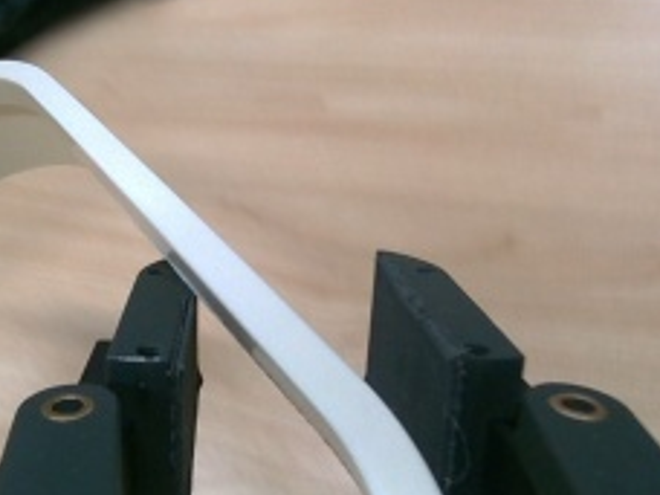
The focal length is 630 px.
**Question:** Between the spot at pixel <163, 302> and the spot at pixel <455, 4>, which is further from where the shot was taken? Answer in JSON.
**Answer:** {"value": "spot at pixel <455, 4>"}

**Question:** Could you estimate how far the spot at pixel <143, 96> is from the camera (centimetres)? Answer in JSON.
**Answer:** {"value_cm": 26.6}

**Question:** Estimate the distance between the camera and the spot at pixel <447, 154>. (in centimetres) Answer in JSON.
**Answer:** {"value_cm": 23.1}

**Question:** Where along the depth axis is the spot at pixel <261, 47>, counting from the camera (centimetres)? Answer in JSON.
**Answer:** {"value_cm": 28.0}

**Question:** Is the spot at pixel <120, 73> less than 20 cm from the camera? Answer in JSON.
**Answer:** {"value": false}

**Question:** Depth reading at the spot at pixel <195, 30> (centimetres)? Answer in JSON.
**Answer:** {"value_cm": 29.3}

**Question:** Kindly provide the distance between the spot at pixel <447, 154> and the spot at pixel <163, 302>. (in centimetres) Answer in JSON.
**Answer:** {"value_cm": 16.5}

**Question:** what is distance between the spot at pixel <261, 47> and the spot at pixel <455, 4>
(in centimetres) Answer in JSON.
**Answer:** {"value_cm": 8.6}

